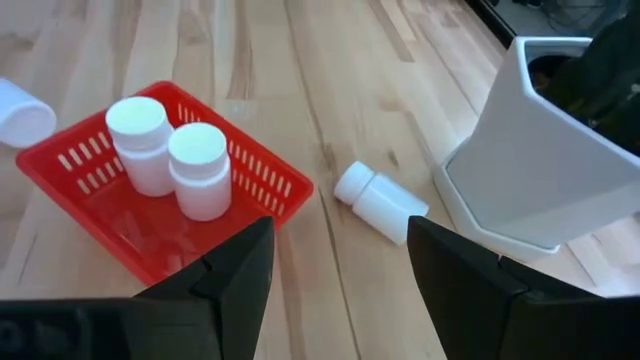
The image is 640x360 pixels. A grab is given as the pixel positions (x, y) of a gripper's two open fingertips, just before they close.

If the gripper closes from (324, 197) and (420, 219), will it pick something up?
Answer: No

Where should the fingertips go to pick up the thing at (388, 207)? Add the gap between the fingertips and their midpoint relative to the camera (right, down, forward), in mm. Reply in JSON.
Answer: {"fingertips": [[324, 185], [411, 247]], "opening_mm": 88, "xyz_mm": [40, 31, 273]}

